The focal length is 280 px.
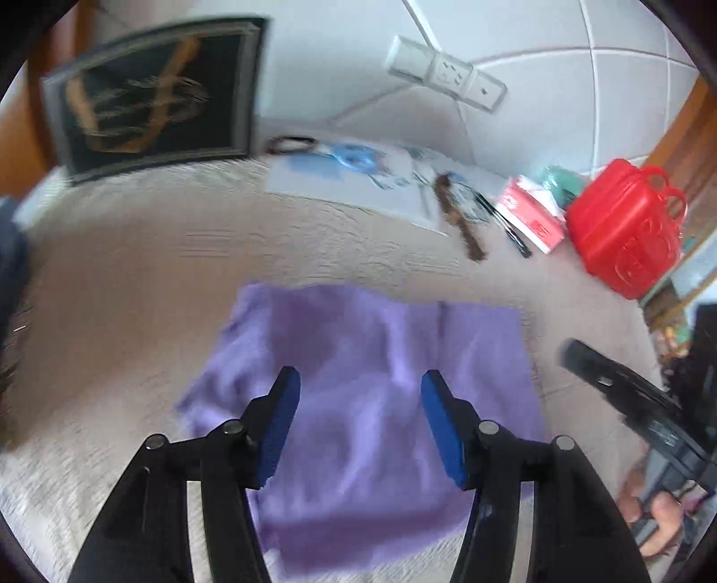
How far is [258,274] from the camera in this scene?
0.216m

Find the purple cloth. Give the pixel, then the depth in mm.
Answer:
[359,323], 198 mm

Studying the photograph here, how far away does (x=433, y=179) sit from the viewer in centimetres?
36.1

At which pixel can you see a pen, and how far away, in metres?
(507, 224), 0.357 metres

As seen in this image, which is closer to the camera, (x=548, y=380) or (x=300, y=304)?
(x=300, y=304)

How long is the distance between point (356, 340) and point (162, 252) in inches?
7.38

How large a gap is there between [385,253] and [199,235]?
0.587 ft

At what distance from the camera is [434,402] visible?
0.329 ft

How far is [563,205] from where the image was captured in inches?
21.96

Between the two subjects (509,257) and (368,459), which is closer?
(368,459)

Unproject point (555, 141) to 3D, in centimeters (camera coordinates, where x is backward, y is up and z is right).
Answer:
(-49.3, 42.6, 52.1)

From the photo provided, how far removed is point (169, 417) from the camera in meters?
0.144

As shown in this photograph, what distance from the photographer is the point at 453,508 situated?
157 millimetres

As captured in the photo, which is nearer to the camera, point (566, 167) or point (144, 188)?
point (144, 188)

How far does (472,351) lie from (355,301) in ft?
0.348

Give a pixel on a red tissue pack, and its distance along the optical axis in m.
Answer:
(533, 215), 0.336 m

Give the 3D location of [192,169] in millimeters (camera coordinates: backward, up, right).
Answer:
(-254, 158, -193)

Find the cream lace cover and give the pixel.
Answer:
(135, 292)

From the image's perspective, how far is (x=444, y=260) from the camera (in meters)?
0.286

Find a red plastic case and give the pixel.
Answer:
(628, 229)

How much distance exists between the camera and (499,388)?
20.7 cm

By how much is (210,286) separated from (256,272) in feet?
0.133
